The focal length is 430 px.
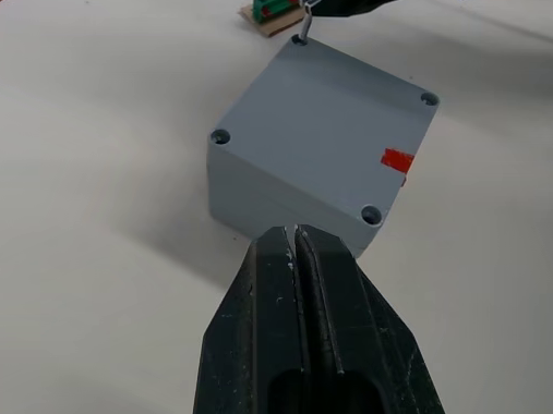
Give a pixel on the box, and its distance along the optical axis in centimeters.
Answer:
(321, 151), 16.0 centimeters

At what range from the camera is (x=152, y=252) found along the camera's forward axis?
0.188m

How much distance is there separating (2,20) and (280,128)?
20.6cm

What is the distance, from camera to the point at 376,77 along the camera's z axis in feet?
0.600

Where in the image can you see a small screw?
(302, 28)

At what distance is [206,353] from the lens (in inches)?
2.49

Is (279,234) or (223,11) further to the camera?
(223,11)

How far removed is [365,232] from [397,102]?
6.1cm

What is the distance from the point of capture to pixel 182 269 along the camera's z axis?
18.7 cm

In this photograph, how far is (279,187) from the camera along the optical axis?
156 mm

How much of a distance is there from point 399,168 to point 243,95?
0.216 feet

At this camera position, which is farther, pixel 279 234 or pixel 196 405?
pixel 279 234

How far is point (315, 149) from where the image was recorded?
16.0 centimetres

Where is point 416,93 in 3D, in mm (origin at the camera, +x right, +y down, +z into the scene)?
(58, -48, 182)

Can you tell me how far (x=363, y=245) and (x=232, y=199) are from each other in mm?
56

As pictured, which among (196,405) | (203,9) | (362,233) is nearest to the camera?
(196,405)

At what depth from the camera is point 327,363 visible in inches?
2.40

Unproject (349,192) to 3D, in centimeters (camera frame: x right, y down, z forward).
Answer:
(2.5, -0.5, 15.2)

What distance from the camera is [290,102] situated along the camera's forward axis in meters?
0.170
